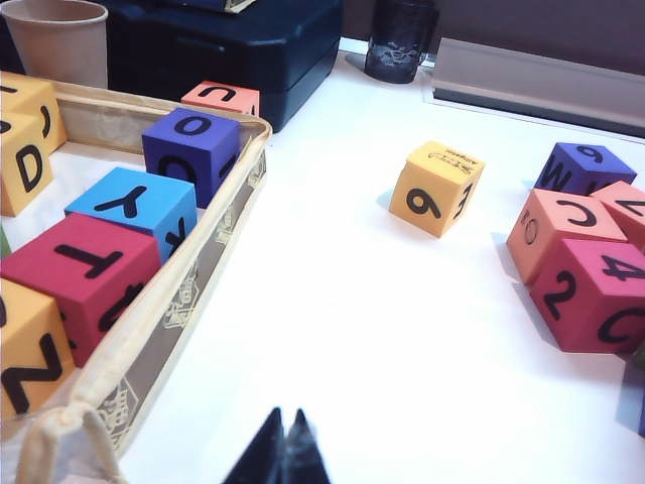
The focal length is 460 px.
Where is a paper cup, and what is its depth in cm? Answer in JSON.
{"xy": [56, 34], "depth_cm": 34.9}
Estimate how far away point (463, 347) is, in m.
0.273
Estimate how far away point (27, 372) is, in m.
0.188
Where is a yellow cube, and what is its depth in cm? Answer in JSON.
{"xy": [439, 176], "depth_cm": 33.5}
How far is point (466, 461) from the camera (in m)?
0.217
